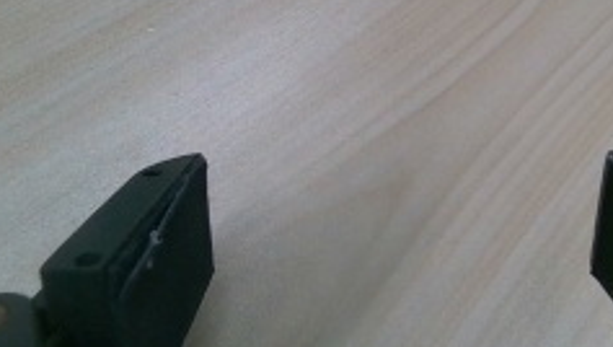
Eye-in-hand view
What is the depth value of the surface at (570, 286)? Roughly 14.1 centimeters.
Would you say the surface at (172, 115) is behind the surface at (60, 309), depth-wise, from the camera's view? (Y/N) Y.
is the surface at (58, 14) further away than 9 centimeters from cam
(Y/N) Y.
What distance is there between the surface at (425, 148) and the surface at (570, 286)? Roughly 5.1 centimeters.
In this photo, does the surface at (384, 234) lie less than 20 centimeters from the point the shot was taken from? (Y/N) Y.
As seen in the photo, which lies farther from the camera: the surface at (236, 270) or the surface at (425, 148)? The surface at (425, 148).
